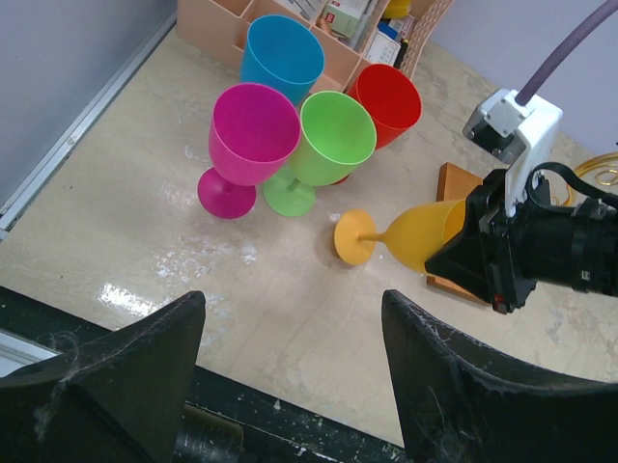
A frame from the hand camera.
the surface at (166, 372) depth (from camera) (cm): 10.6
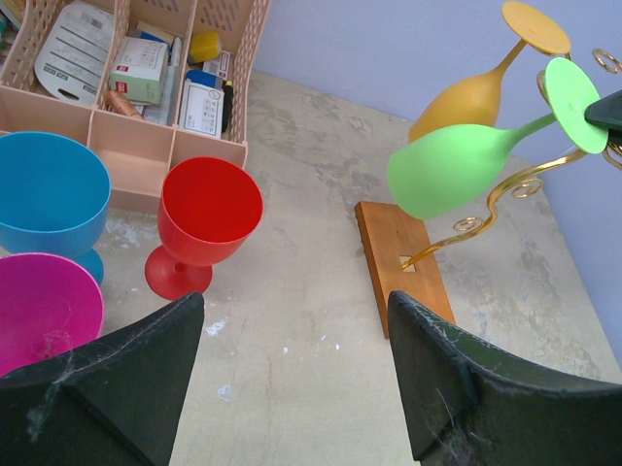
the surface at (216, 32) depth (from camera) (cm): 57.9
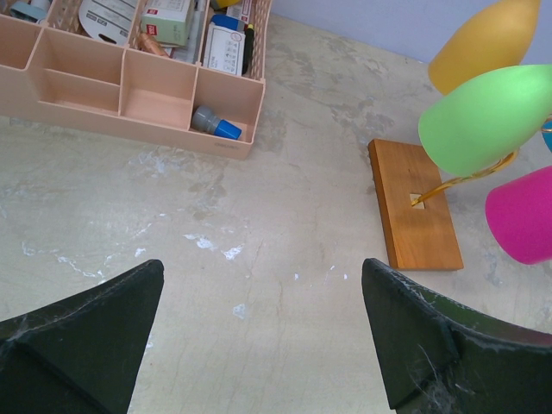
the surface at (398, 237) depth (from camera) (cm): 48.3
